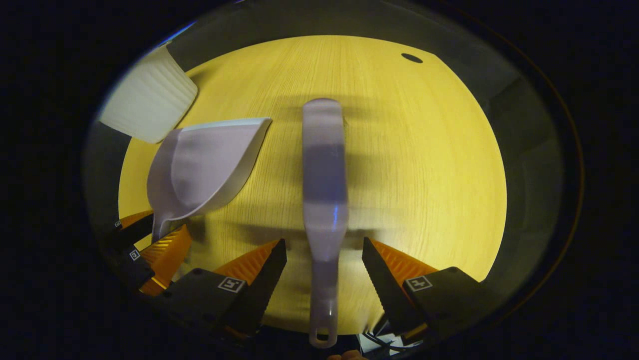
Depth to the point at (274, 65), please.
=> Approximately 21.5 cm.
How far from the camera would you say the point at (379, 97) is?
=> Approximately 19.0 cm.
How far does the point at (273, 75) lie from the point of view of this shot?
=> Roughly 20.9 cm from the viewpoint.
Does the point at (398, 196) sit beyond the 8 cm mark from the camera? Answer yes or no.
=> Yes.
